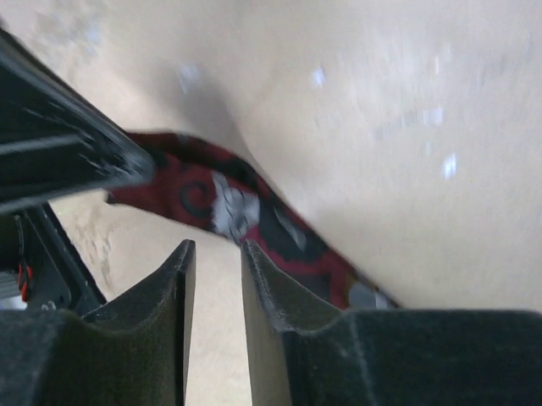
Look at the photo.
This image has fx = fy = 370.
Input: Approach-axis distance from fingertips to the fabric at pixel column 206, row 192, please. Roughly is fine.
Output: about 40 mm
Input: How far left or right should I steer the arm to line up with the fabric at pixel column 206, row 192? Roughly is fine.
Output: 6 mm left
